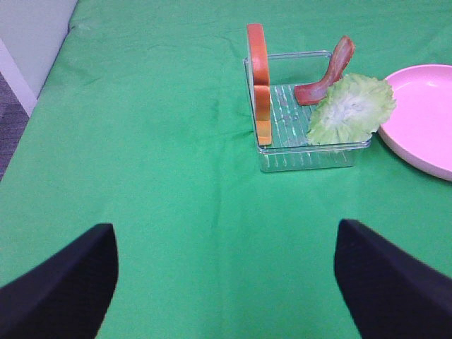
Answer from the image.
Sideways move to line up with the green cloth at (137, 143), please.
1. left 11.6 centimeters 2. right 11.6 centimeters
1
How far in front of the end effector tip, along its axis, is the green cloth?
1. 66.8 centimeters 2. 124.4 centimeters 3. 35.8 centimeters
3
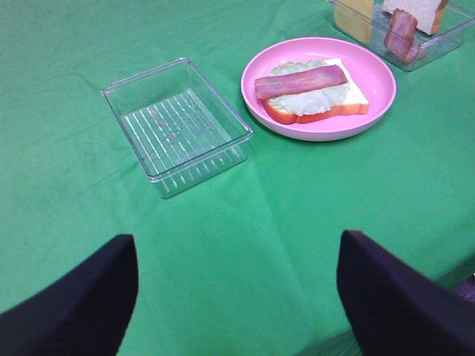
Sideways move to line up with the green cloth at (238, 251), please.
Right 0.6 centimeters.
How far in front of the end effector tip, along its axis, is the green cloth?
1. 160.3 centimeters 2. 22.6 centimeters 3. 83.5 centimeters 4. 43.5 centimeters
2
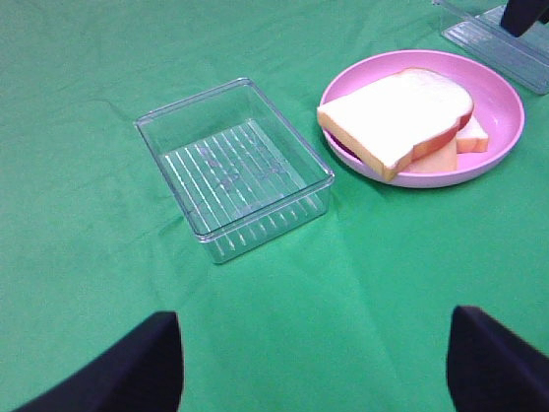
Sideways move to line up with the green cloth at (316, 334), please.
Right 0.6 centimeters.
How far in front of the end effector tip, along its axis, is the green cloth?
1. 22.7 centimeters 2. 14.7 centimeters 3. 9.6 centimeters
1
